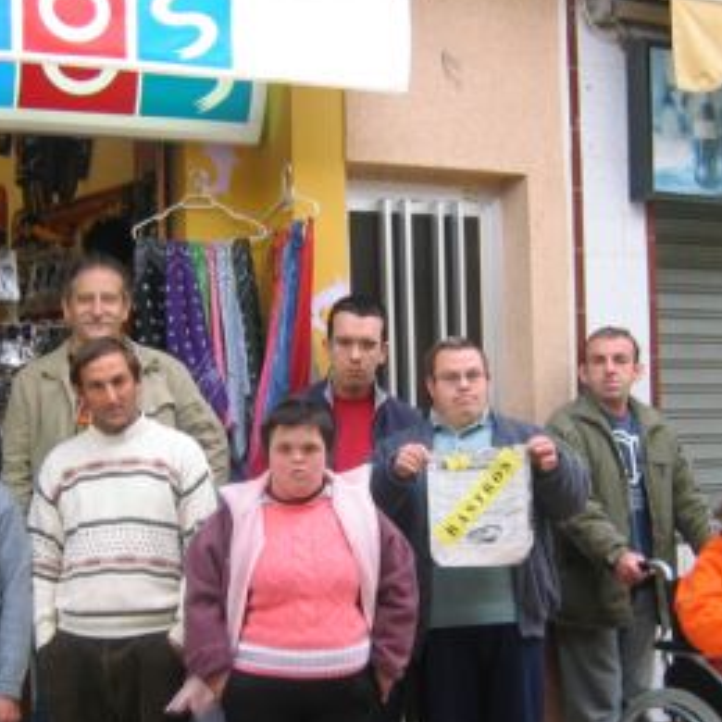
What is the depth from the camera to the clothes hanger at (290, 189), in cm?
588.7
